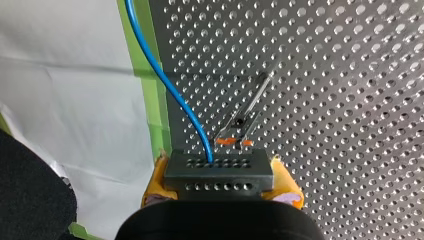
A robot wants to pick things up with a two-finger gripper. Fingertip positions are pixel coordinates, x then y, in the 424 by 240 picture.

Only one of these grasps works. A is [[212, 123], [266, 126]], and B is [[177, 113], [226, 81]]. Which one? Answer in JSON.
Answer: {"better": "A", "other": "misses"}

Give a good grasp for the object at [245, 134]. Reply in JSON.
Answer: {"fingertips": [[221, 110], [251, 143]]}

